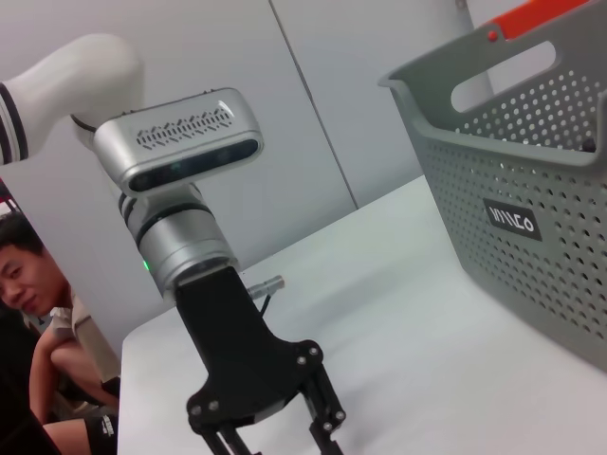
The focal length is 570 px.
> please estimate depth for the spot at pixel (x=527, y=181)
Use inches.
13
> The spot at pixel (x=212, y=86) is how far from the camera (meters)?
0.75
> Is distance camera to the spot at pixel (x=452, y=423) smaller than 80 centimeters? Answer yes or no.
yes
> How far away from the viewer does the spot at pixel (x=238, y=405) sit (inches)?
14
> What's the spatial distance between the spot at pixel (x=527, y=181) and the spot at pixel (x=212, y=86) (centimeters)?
52
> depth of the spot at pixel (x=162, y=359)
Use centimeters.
65
